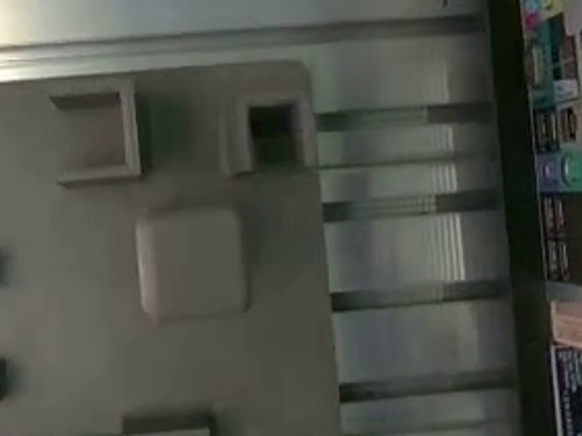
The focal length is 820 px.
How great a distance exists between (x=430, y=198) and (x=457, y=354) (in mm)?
70

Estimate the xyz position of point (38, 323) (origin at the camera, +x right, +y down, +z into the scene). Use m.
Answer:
(-0.107, 0.045, 0.336)

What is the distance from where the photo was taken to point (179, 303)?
0.212 m

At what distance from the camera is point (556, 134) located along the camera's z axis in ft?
1.146

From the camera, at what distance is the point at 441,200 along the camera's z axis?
0.379m

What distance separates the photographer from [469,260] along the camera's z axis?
0.381 meters

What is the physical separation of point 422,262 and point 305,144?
3.52 inches

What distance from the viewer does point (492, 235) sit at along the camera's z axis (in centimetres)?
38.3

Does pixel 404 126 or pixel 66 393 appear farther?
pixel 404 126

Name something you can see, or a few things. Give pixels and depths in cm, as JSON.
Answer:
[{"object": "grey holder plate", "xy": [44, 348], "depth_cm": 33.7}]

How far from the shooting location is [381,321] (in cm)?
37.4

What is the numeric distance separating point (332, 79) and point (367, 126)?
0.086ft

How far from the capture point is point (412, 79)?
1.232ft

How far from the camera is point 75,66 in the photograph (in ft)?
1.136

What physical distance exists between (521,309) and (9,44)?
0.247 m

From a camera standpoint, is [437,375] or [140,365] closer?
[140,365]

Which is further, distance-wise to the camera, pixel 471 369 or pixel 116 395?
pixel 471 369

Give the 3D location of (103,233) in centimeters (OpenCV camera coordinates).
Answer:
(-8.0, 0.7, 34.2)
